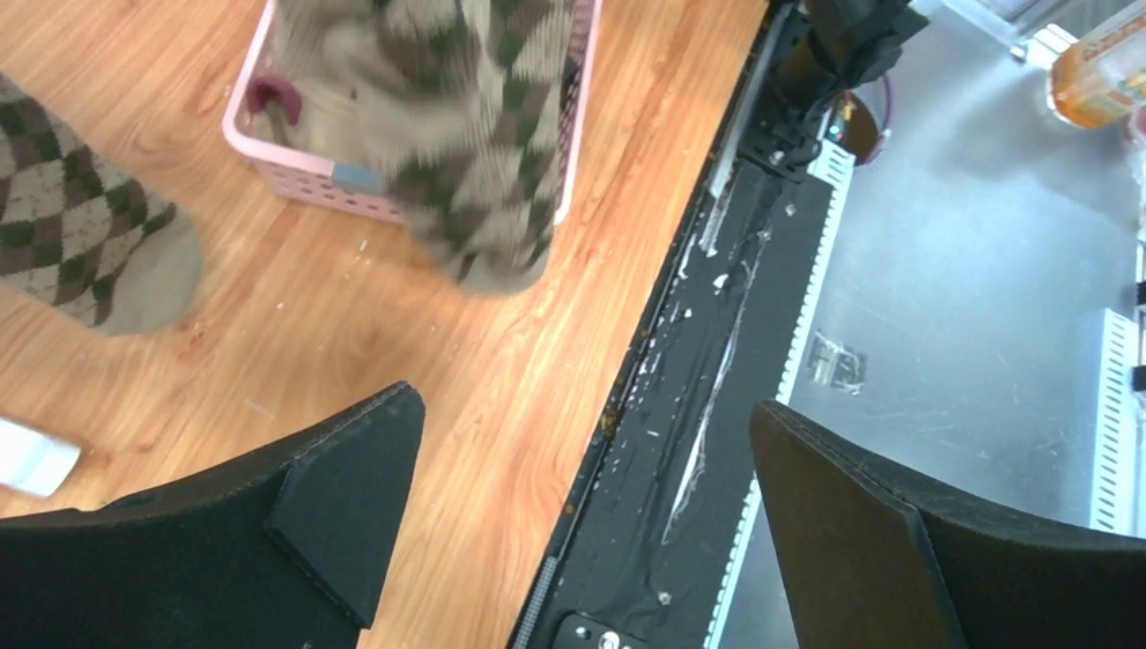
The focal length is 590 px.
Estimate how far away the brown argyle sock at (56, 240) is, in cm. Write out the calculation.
Physical size ~ 7.0 cm
Endpoints: (19, 290), (114, 165)
Size in the image = sqrt((114 - 19)**2 + (290 - 165)**2) = 157 px
Depth = focal length * physical size / size in the image = 590 * 7.0 / 157 = 26.3 cm
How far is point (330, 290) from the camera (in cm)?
40.7
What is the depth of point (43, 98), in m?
0.386
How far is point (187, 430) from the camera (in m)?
0.361
